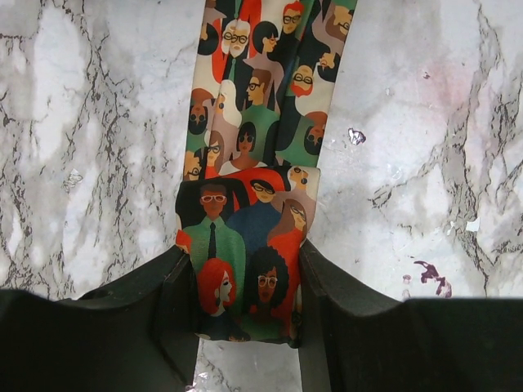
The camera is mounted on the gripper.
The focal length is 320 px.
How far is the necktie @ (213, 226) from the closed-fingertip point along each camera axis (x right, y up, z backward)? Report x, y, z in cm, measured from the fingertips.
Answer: (-1.1, 0.9, 3.8)
